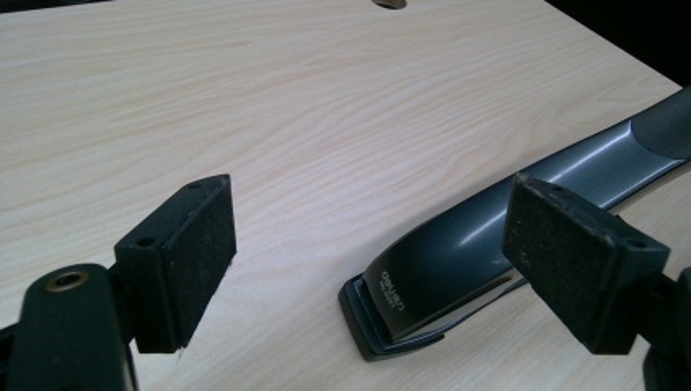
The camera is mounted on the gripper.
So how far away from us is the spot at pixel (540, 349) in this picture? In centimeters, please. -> 21.9
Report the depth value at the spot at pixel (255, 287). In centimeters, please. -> 21.5
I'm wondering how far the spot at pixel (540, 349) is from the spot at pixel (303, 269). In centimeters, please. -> 15.6
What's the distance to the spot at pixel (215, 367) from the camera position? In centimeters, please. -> 18.7
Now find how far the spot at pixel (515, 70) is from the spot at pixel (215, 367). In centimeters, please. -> 41.6
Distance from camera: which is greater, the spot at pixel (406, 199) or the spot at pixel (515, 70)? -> spot at pixel (515, 70)
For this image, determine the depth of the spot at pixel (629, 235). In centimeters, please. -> 7.2
